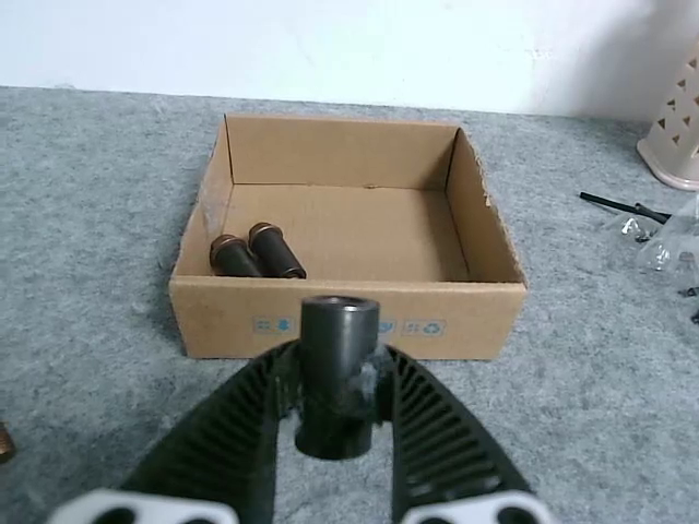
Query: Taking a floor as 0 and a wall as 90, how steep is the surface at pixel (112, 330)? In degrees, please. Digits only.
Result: 0
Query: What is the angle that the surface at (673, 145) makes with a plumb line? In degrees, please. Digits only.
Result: 5
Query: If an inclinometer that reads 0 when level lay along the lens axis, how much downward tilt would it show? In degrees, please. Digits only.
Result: 43
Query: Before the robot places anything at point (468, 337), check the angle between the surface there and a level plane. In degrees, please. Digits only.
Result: 90
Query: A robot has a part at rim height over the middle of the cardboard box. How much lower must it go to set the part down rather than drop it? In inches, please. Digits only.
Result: 2
